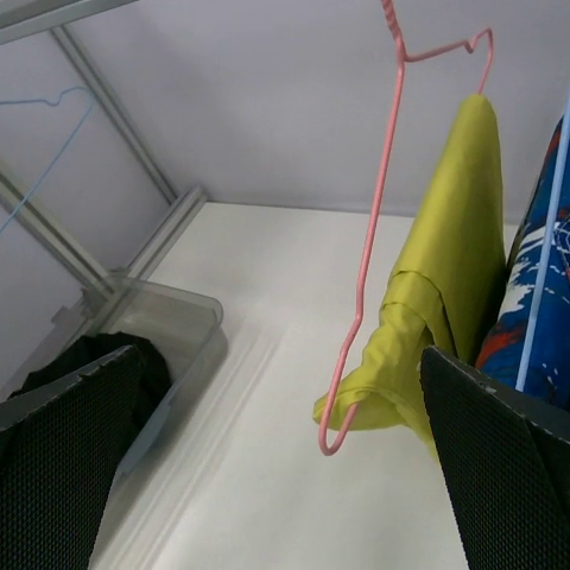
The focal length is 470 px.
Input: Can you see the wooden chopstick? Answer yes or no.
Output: no
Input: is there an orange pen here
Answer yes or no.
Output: no
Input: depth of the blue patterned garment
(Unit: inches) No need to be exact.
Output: about 11 inches
